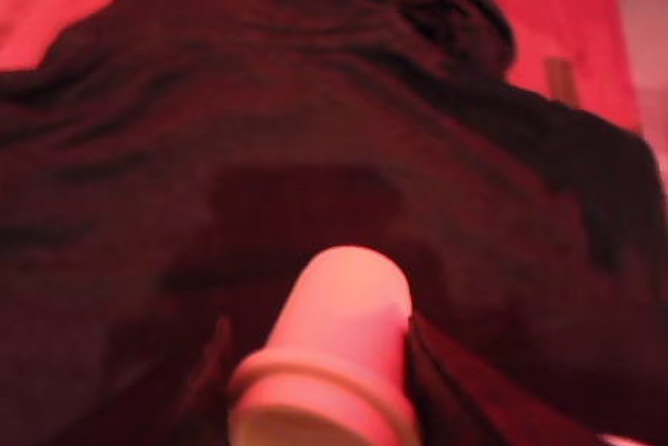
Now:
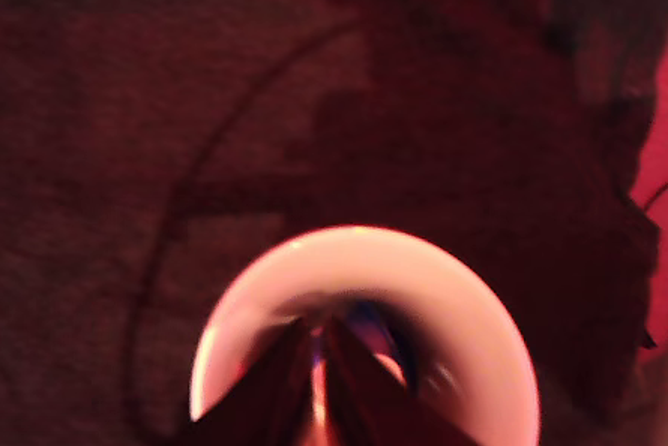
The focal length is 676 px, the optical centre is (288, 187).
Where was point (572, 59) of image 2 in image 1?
[619, 275]
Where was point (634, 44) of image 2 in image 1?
[658, 257]
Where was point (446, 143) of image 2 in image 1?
[549, 359]
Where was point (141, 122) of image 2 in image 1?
hidden
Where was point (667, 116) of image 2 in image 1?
out of view
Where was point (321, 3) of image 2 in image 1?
[411, 255]
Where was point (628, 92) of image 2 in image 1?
out of view
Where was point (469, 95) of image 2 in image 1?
[552, 315]
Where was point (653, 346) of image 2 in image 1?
out of view
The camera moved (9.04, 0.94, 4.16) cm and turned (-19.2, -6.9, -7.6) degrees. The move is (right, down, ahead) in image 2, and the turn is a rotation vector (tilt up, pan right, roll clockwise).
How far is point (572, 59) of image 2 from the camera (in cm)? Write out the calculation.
Same point in image 1: (619, 275)
Lens distortion: small
With the camera's turn undone = (619, 275) rotated by (19.2, 6.9, 7.6) degrees = (727, 97)
Disparity in x = 727 - 572 = 155 px
Pixels from centre = 727 - 288 = 439 px
Depth = (focal length * move right - pixels from centre * move ahead) / disparity = (676 * 9.04 - 439 * 4.16) / 155 = (6111.04 - 1826.24) / 155 = 4284.8 / 155 = 27.6 cm
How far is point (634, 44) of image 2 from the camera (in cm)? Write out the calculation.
Same point in image 1: (658, 257)
Lens distortion: small
With the camera's turn undone = (658, 257) rotated by (19.2, 6.9, 7.6) degrees = (778, 84)
Disparity in x = 778 - 634 = 144 px
Pixels from centre = 778 - 288 = 490 px
Depth = (focal length * move right - pixels from centre * move ahead) / disparity = (676 * 9.04 - 490 * 4.16) / 144 = (6111.04 - 2038.4) / 144 = 4072.64 / 144 = 28.3 cm
